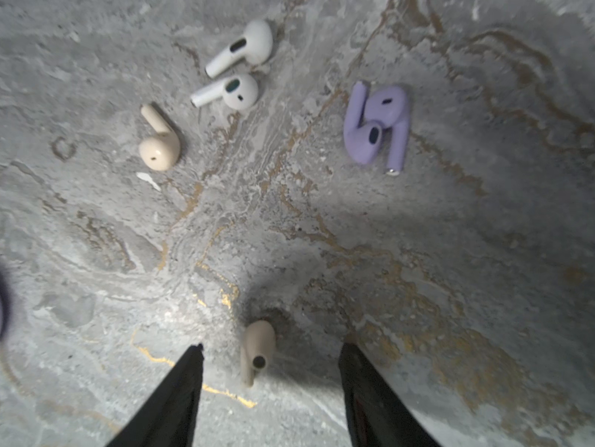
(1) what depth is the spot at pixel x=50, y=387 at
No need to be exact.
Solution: 123 mm.
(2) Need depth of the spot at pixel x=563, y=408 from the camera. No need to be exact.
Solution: 115 mm.
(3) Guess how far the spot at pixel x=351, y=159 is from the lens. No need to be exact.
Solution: 114 mm.
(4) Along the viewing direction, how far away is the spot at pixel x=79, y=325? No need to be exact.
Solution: 121 mm.
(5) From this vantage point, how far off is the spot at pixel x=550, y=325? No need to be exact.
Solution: 114 mm.
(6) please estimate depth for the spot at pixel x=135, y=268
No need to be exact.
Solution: 119 mm.
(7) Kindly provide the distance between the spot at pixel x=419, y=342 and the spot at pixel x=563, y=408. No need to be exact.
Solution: 58 mm.
